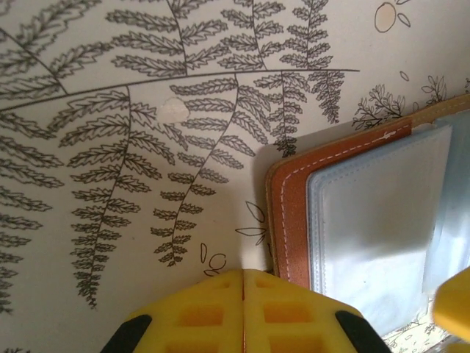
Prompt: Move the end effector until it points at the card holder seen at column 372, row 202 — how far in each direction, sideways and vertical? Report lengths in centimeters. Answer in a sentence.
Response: Shift it 4.4 cm right and 2.2 cm up.

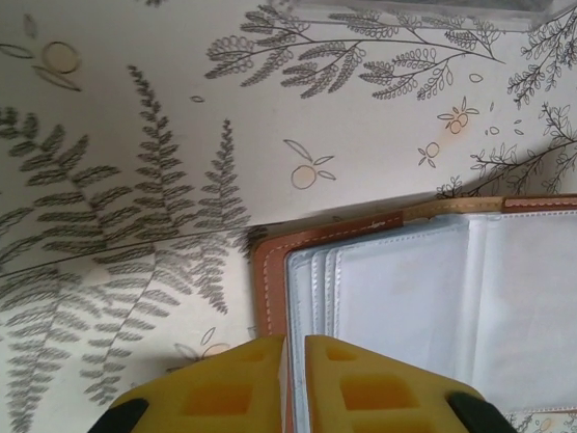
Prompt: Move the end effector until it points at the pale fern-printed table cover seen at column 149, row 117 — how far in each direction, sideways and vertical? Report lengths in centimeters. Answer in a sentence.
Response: Shift it 4.0 cm left and 4.5 cm up.

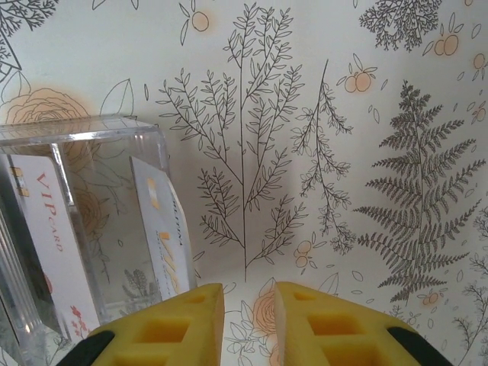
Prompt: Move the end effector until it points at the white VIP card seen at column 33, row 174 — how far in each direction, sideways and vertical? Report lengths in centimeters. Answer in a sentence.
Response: Shift it 7.5 cm left and 3.1 cm up.

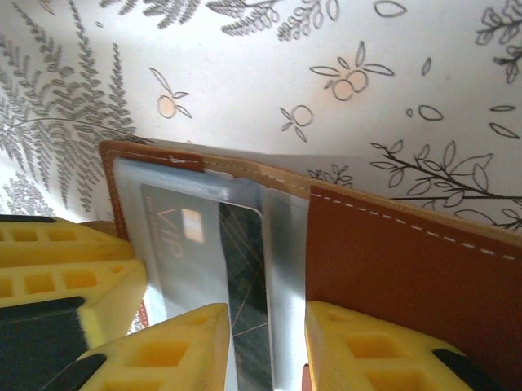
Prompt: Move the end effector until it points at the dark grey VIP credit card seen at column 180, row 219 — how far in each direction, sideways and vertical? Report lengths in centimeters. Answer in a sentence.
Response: Shift it 2.9 cm left and 1.8 cm up.

